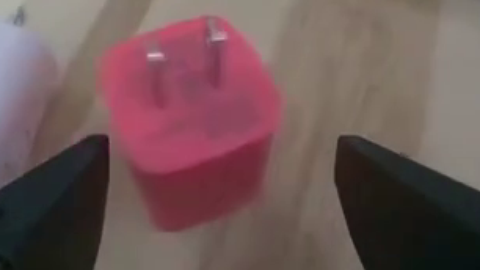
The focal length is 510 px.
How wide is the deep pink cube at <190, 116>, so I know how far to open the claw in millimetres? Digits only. 35
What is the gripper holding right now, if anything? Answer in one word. Nothing
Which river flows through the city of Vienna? The Danube flows through Vienna.
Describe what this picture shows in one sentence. A pinkish-red cube-shaped plug adapter with two metal prongs sits on a light wood-grain surface between two dark gripper fingers, with part of a pale object at the left edge.
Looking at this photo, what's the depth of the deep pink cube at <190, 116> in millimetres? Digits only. 105
